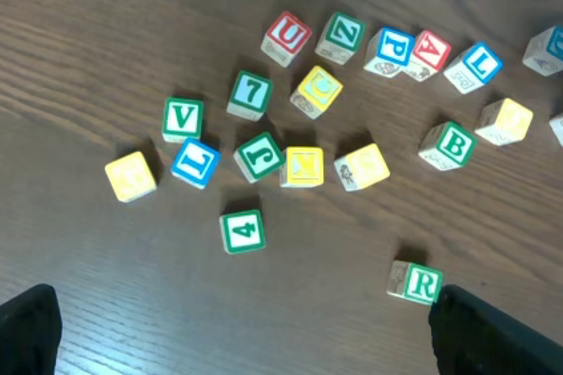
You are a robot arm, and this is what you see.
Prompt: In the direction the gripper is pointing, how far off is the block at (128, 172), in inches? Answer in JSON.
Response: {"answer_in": 8.8}

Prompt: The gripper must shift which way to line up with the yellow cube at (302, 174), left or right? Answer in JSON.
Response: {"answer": "right"}

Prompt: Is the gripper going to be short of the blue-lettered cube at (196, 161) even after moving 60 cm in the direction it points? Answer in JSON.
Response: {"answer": false}

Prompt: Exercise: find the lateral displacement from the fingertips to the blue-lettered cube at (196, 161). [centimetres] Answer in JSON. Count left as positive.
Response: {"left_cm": 3.6}

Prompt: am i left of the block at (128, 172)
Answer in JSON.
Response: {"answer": false}

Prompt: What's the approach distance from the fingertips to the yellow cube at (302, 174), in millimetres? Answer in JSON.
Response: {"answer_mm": 237}

